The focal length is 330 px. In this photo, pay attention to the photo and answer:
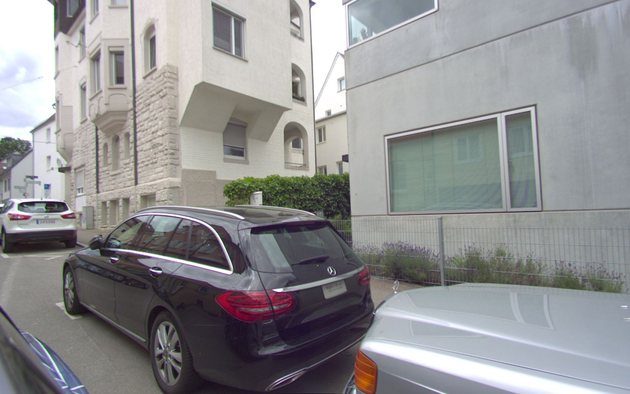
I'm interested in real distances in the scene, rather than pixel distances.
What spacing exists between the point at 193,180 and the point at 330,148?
15074mm

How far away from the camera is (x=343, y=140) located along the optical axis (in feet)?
79.4

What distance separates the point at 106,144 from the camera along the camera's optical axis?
15.5m

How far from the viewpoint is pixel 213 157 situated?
1228cm

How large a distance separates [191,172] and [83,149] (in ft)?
33.4

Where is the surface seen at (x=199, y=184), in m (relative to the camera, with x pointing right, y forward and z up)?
(-3.94, 11.72, 0.39)

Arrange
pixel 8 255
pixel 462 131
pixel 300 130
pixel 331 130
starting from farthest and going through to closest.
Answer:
pixel 331 130 > pixel 300 130 > pixel 8 255 > pixel 462 131

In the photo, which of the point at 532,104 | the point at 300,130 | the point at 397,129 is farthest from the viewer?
the point at 300,130

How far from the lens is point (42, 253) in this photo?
9322mm

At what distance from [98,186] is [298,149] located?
10.9m

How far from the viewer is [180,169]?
11271 mm

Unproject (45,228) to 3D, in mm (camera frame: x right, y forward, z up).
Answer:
(-7873, 9728, -926)

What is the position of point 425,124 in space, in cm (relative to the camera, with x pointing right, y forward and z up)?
(228, 646, 137)

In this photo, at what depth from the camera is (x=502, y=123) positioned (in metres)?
5.57

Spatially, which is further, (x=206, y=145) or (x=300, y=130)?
(x=300, y=130)

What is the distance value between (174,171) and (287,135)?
25.2ft

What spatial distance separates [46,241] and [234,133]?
23.2 feet

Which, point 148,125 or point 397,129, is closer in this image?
point 397,129

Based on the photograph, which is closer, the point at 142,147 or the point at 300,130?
the point at 142,147

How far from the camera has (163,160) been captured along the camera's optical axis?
36.9 feet

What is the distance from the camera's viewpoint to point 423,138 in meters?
6.50

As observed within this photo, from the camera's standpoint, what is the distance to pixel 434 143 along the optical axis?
19.0m

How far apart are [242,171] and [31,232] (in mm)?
6819
